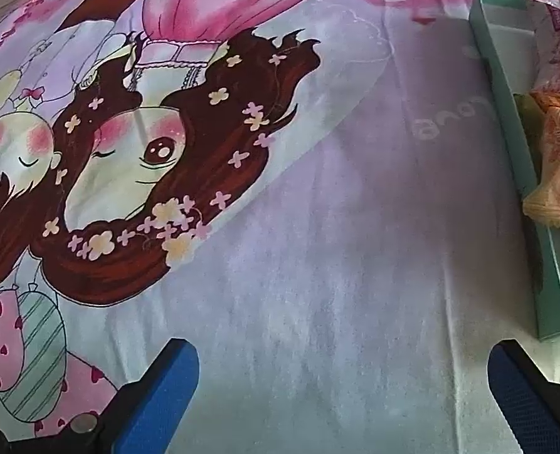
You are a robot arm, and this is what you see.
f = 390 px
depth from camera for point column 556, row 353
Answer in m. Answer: Roughly 0.134 metres.
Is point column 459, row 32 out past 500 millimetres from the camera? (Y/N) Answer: N.
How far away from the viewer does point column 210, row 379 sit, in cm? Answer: Roughly 15.6 centimetres.
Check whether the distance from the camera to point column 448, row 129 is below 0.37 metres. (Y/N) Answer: Y.
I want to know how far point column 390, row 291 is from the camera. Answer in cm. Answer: Roughly 16.0 centimetres.
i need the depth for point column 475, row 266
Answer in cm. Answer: Roughly 15.8 centimetres.
